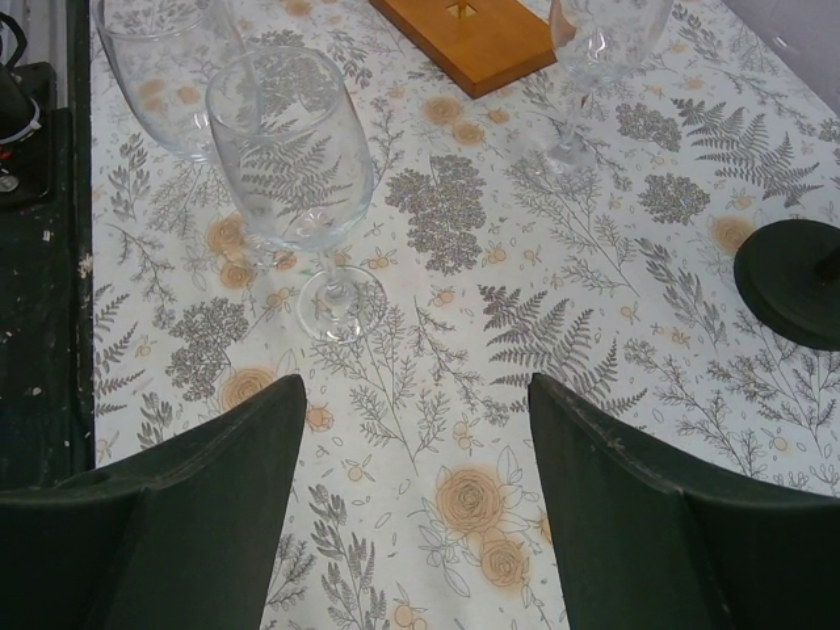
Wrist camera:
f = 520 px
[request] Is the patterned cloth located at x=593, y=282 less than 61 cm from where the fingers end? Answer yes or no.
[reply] Yes
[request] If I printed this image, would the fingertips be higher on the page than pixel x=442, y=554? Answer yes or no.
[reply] Yes
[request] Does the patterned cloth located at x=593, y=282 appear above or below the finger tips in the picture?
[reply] Above
